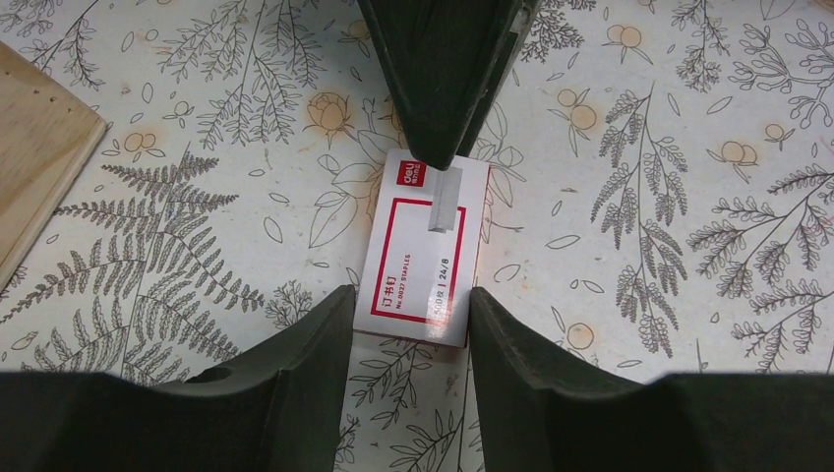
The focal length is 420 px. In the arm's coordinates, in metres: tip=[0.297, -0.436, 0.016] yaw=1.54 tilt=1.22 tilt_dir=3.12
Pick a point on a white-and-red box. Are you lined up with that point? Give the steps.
White-and-red box: at (418, 274)
Where the gripper would land, going straight down: (413, 293)
Offset right in the image ≈ 0.002 m
Offset up in the image ≈ 0.005 m
Image right, in the arm's axes = (cos(yaw), sin(yaw)) = (cos(1.54), sin(1.54)) = (0.031, 1.000)
Image up, in the arm's axes = (-sin(yaw), cos(yaw)) = (-1.000, 0.031)
Move = offset right × image right + offset up × image up = 0.002 × (0.031, 1.000) + 0.005 × (-1.000, 0.031) = (-0.005, 0.002) m
New position = tip + move = (0.297, -0.436) + (-0.005, 0.002) = (0.292, -0.434) m
Distance to move = √((-0.005)² + 0.002²) = 0.005 m
Lined up (within 0.02 m)? 0.005 < 0.02, so yes
